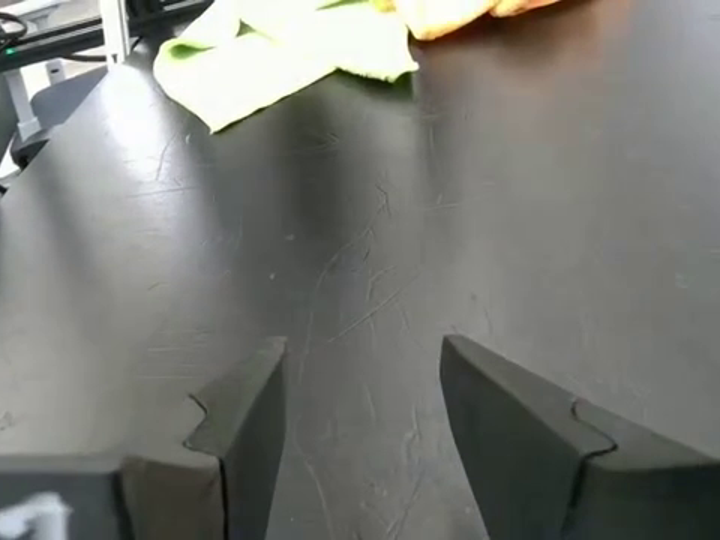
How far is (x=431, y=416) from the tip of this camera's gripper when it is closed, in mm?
60

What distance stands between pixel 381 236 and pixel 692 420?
0.129m

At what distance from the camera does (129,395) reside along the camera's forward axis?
0.182 m

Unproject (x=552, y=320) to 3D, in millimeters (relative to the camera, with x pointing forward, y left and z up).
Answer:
(177, -67, -18)

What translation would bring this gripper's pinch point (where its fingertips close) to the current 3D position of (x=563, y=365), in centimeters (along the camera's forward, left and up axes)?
(5.5, -6.5, -1.2)

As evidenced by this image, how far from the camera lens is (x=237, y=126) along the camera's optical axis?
1.080 ft

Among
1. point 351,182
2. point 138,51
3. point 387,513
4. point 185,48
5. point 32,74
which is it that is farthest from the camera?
point 32,74

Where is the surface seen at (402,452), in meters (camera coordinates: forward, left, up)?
(0.151, -0.013, -0.056)

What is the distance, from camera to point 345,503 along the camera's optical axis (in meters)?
0.143

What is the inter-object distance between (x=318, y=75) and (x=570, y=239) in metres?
0.236

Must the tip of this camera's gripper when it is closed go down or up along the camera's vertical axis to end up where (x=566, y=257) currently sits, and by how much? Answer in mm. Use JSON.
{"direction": "up", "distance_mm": 24}

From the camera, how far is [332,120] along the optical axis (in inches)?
12.21

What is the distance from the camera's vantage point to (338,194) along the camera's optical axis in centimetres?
25.3

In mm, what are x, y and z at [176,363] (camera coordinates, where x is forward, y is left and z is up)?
(190, 74, -38)

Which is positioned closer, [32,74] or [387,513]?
[387,513]

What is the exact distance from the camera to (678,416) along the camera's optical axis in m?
0.147

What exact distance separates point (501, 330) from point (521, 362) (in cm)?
1.4

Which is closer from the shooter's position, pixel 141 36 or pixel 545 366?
pixel 545 366

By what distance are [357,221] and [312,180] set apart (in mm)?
47

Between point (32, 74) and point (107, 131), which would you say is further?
point (32, 74)

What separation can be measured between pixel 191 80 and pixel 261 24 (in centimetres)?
9.0

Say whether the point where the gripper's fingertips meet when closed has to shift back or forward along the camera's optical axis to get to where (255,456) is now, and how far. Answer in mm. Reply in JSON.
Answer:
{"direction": "back", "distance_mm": 37}

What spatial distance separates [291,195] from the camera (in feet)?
0.850

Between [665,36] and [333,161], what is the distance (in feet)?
0.711

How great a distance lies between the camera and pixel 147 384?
0.605ft

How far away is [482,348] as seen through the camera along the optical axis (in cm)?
9.9

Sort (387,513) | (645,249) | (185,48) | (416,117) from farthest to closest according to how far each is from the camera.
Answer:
(185,48)
(416,117)
(645,249)
(387,513)
